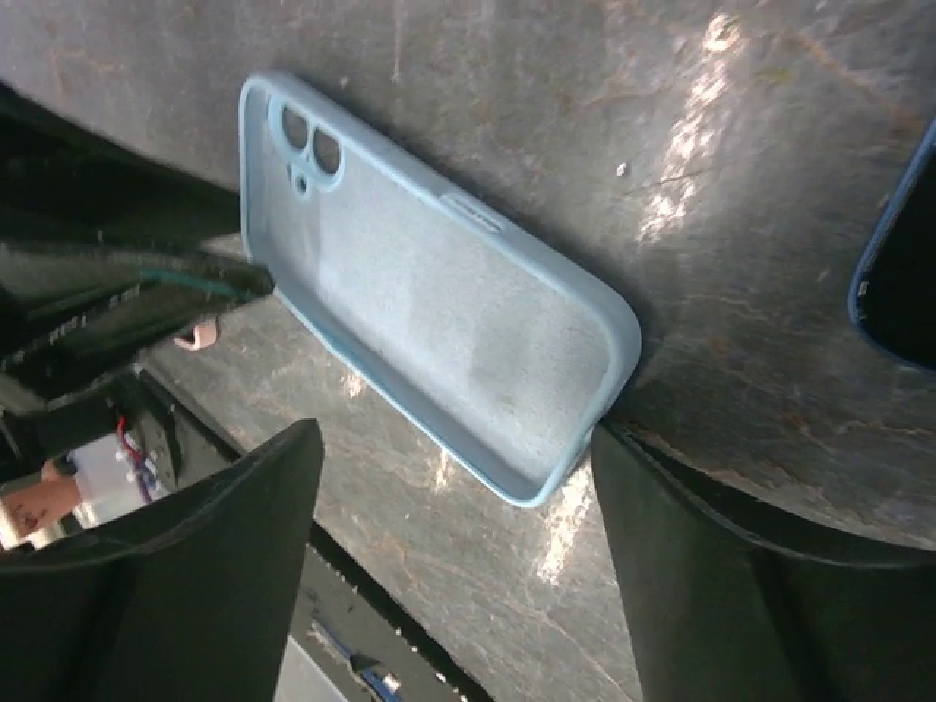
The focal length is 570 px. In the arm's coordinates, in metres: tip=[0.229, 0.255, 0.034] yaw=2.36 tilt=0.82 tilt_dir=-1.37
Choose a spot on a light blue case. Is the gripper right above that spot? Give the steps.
Light blue case: pixel (502, 347)
Where the gripper would land: (514, 396)
Gap right in the picture ≈ -0.005 m
Gap up in the picture ≈ 0.015 m
Picture right, in the arm's axes = (cos(yaw), sin(yaw)) = (cos(2.36), sin(2.36)) = (-0.710, 0.704)
Picture up, in the arm's axes = (-sin(yaw), cos(yaw)) = (-0.704, -0.710)
Move = gap right × picture right + gap up × picture up = -0.005 × (-0.710, 0.704) + 0.015 × (-0.704, -0.710) = (-0.007, -0.014) m
Goal = tip + move = (0.229, 0.255) + (-0.007, -0.014) = (0.222, 0.241) m
Length of the move = √((-0.007)² + (-0.014)²) = 0.016 m
Lined up (within 0.02 m)? 0.016 < 0.02, so yes
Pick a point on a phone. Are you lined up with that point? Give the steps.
Phone: pixel (892, 296)
Where the gripper would land: (514, 396)
Gap right in the picture ≈ 0.079 m
Gap up in the picture ≈ 0.053 m
Picture right, in the arm's axes = (cos(yaw), sin(yaw)) = (cos(2.36), sin(2.36)) = (-0.710, 0.704)
Picture up, in the arm's axes = (-sin(yaw), cos(yaw)) = (-0.704, -0.710)
Move = gap right × picture right + gap up × picture up = 0.079 × (-0.710, 0.704) + 0.053 × (-0.704, -0.710) = (-0.093, 0.018) m
Goal = tip + move = (0.229, 0.255) + (-0.093, 0.018) = (0.136, 0.273) m
Length of the move = √((-0.093)² + 0.018²) = 0.095 m
Lined up (within 0.02 m)? 0.095 ≥ 0.02, so no
